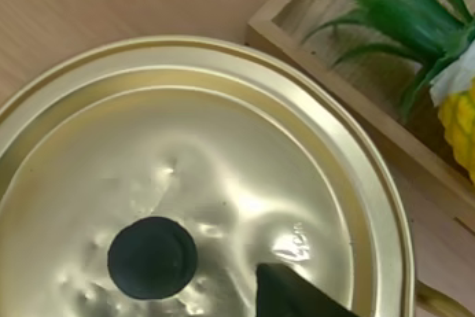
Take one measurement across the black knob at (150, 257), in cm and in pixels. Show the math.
Actual size ≈ 2.6 cm
Opposite edges: (134, 224), (170, 295)
Size in the image = √((170 - 134)² + (295 - 224)²) = 80 px
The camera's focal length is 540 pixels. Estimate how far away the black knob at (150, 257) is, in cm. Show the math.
Distance from the camera = focal length · actual size / size in the image = 540 · 2.6 / 80 = 17.6 cm
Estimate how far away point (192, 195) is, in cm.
19.0
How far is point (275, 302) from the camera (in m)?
0.10
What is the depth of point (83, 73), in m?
0.21
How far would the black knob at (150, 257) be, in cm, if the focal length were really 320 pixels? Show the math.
Distance from the camera = focal length · actual size / size in the image = 320 · 2.6 / 80 = 10.4 cm
